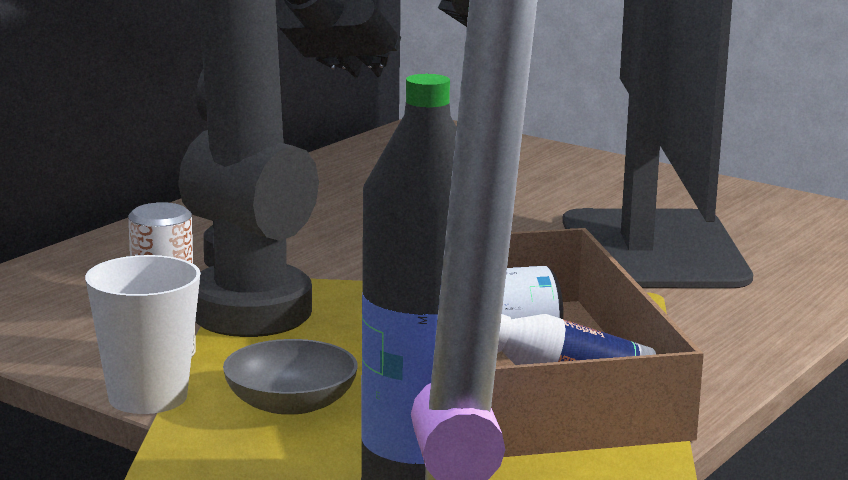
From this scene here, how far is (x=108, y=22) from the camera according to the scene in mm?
1805

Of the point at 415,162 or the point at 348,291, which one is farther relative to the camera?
the point at 348,291

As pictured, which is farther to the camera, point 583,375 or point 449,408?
point 583,375

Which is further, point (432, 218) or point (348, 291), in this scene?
point (348, 291)

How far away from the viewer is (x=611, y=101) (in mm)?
4408

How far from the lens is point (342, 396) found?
141.0cm

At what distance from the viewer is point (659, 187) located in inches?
77.54

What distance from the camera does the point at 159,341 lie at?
4.414 ft

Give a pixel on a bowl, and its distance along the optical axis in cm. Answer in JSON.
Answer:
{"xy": [290, 375], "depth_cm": 143.0}

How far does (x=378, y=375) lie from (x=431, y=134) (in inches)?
7.02

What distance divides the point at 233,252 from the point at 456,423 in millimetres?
475

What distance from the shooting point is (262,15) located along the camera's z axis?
1.448 metres

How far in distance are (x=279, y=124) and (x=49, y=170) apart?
0.387 meters

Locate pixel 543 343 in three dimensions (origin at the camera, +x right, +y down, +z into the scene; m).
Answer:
(0.095, 0.082, 1.344)

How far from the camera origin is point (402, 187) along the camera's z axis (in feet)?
3.777

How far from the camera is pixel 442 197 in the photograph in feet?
3.768

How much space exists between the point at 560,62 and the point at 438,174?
10.863 feet

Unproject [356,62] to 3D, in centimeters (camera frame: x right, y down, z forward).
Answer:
(-7.9, -20.6, 197.4)
